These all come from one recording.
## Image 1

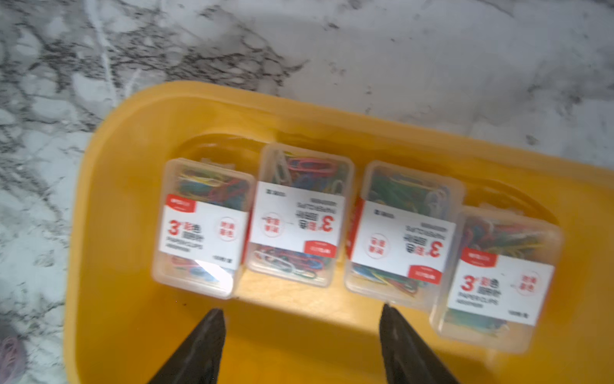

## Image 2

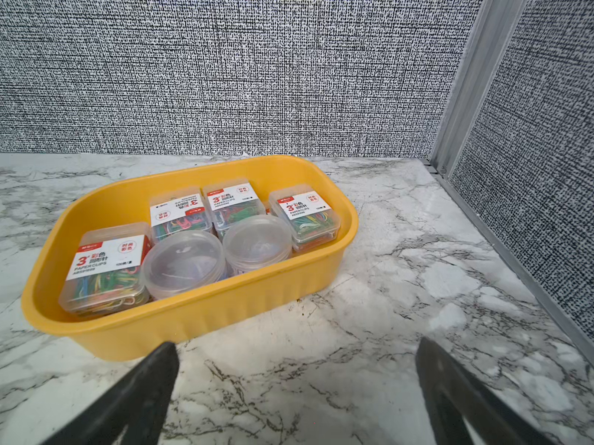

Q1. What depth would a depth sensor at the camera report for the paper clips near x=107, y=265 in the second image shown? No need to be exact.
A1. Roughly 203 millimeters

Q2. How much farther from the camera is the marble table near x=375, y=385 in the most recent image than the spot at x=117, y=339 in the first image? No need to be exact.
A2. 47 millimeters

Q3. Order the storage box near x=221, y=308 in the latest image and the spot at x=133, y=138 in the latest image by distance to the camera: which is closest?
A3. The storage box near x=221, y=308 in the latest image

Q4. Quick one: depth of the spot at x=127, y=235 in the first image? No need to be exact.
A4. Roughly 134 millimeters

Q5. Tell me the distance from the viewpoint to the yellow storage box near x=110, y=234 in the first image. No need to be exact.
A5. Roughly 124 millimeters

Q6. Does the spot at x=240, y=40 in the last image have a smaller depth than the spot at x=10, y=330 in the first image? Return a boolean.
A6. False

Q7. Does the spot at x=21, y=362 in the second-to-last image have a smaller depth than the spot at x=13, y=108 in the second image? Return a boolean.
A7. True

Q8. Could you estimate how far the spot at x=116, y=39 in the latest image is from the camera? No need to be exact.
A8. Roughly 364 millimeters

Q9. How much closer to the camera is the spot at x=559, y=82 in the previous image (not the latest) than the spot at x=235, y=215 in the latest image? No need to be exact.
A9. 107 millimeters

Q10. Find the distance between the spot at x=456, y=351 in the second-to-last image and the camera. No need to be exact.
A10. Roughly 179 millimeters

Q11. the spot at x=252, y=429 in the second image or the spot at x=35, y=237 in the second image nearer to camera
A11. The spot at x=252, y=429 in the second image

